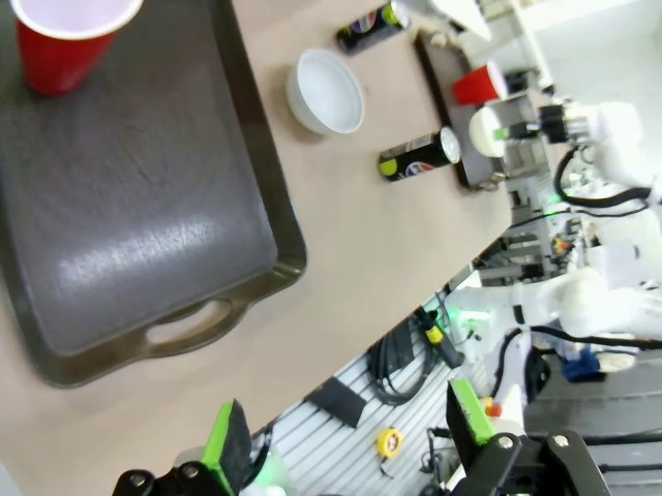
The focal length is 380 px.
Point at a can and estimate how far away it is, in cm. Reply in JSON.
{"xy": [435, 150], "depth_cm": 48.0}
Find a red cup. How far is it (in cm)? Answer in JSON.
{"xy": [483, 85], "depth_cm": 75.2}
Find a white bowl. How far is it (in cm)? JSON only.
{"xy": [325, 97], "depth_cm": 47.1}
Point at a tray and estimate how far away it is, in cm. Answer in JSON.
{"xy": [146, 209], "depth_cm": 29.6}
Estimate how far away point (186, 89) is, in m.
0.33
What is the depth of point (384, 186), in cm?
55.8
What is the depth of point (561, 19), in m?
2.64
